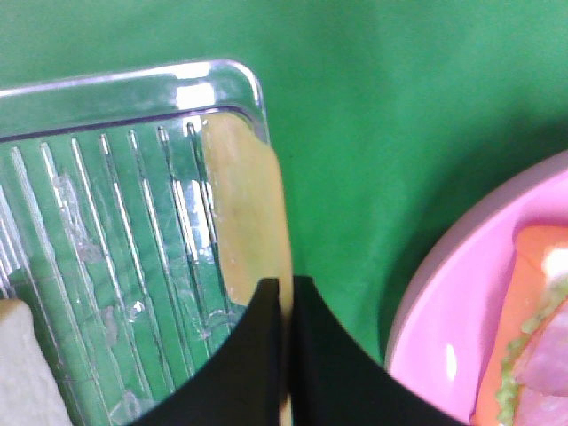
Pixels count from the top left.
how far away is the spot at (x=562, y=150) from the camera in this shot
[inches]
That's 7.0 in.

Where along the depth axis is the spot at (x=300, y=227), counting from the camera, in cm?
The spot at (x=300, y=227) sits about 18.1 cm away.

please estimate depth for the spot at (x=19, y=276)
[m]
The depth is 0.181 m.

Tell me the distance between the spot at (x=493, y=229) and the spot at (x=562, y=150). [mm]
41 mm or so.

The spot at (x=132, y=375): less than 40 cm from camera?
yep

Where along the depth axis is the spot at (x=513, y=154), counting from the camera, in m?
Estimated at 0.177 m.

